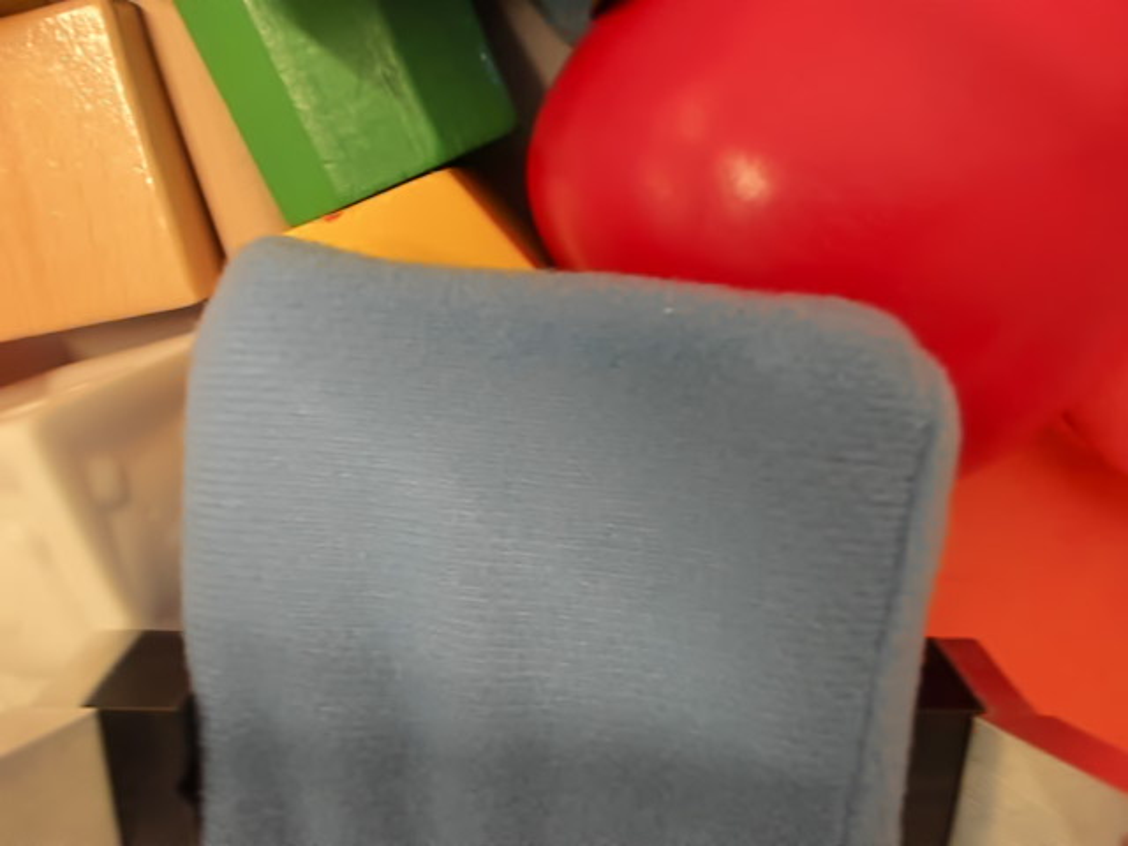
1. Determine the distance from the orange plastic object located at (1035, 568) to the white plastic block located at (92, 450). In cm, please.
Roughly 13.6 centimetres in a straight line.
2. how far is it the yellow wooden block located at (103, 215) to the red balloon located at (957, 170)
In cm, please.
Somewhere around 11.8 centimetres.
